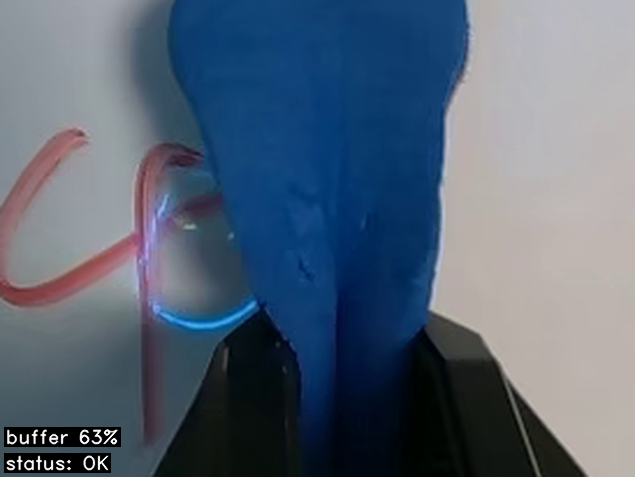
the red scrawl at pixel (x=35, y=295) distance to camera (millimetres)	172
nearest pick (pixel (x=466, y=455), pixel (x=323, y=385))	pixel (x=466, y=455)
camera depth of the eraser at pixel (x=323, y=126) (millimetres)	120
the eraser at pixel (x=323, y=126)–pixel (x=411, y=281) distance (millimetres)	23
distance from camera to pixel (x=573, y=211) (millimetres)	161
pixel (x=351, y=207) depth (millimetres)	120
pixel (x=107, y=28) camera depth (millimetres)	164
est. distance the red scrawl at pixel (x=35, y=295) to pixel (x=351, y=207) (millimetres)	78
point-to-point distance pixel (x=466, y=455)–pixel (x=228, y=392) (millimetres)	28
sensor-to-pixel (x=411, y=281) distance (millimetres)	120
